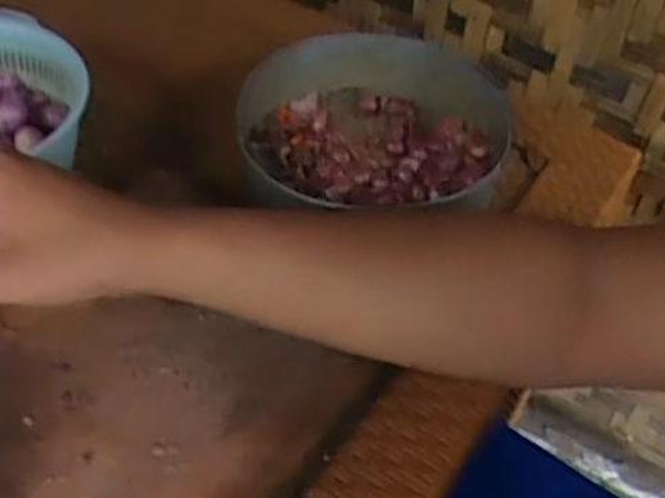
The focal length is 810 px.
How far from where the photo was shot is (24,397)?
0.450 meters

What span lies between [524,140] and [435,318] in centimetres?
29.1

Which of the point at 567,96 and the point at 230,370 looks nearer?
the point at 230,370

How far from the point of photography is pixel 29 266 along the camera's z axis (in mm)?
389

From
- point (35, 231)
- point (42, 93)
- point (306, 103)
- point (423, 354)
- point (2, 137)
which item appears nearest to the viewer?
point (35, 231)

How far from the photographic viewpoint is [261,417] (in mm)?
439

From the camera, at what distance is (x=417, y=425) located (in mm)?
473

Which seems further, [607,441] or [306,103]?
[607,441]

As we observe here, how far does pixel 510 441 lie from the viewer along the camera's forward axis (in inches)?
26.13

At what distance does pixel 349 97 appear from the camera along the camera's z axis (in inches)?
27.15

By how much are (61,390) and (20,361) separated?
0.098 ft

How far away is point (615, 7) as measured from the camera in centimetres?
77.7

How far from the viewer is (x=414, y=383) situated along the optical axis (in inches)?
19.14

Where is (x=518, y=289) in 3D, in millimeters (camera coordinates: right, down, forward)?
(105, 23, 449)

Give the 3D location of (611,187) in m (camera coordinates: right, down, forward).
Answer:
(0.226, -0.050, 0.644)

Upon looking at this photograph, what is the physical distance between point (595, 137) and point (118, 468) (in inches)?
19.13

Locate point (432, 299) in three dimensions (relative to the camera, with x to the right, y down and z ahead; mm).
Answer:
(56, 28, 447)

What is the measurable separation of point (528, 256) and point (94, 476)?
10.31 inches

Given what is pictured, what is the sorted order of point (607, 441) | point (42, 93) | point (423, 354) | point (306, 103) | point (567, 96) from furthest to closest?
1. point (607, 441)
2. point (567, 96)
3. point (306, 103)
4. point (42, 93)
5. point (423, 354)

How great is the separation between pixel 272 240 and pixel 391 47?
1.102 feet

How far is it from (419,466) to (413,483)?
0.42 inches

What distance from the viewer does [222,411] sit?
44.4 centimetres

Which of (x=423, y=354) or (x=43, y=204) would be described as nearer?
(x=43, y=204)
